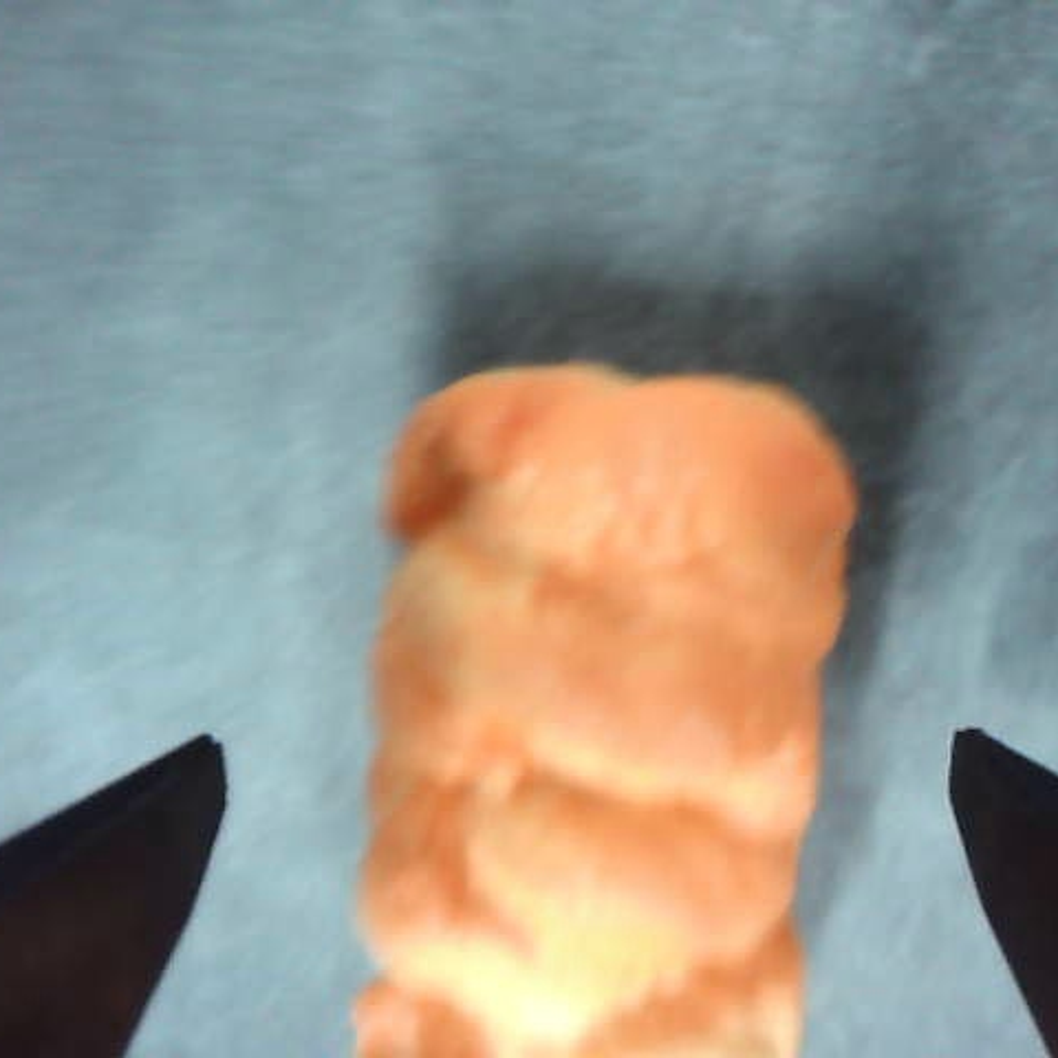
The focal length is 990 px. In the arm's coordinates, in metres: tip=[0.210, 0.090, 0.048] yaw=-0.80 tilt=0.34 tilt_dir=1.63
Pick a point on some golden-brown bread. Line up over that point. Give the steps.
Golden-brown bread: pixel (600, 728)
Spot straight below the gripper: (594, 764)
Gap right in the picture ≈ 0.004 m
Gap up in the picture ≈ 0.011 m
Picture right, in the arm's axes = (cos(yaw), sin(yaw)) = (cos(-0.80), sin(-0.80)) = (0.697, -0.717)
Picture up, in the arm's axes = (-sin(yaw), cos(yaw)) = (0.717, 0.697)
Move = gap right × picture right + gap up × picture up = 0.004 × (0.697, -0.717) + 0.011 × (0.717, 0.697) = (0.011, 0.005) m
Goal = tip + move = (0.210, 0.090) + (0.011, 0.005) = (0.221, 0.095) m
Distance to move = √(0.011² + 0.005²) = 0.012 m
Lined up before the move (within 0.02 m)? 0.012 < 0.02, so yes
